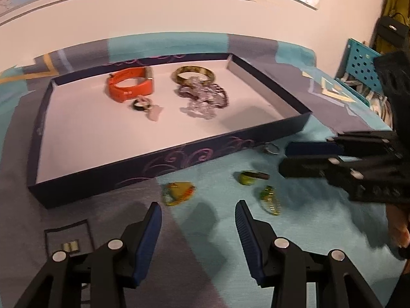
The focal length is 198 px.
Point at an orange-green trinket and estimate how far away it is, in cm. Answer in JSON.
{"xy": [178, 193], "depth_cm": 14.4}
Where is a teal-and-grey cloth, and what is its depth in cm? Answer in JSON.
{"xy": [289, 224], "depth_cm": 14.3}
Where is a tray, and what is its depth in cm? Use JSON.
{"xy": [164, 164], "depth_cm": 15.0}
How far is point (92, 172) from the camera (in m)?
0.12
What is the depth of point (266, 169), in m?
0.18
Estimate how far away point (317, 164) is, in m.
0.13
